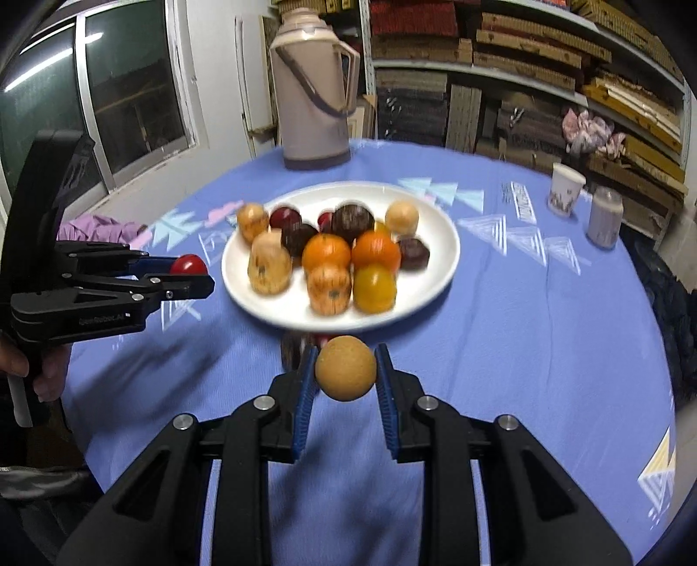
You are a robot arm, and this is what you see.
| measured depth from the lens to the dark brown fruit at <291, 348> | 0.18 m |
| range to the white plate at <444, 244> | 0.27 m |
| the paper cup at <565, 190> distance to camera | 0.33 m |
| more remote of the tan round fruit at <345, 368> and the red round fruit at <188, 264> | the red round fruit |
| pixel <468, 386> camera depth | 0.18 m |
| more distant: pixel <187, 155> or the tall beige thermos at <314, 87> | pixel <187, 155> |
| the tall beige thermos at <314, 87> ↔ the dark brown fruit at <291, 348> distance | 0.47 m |
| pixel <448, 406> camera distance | 0.07 m |
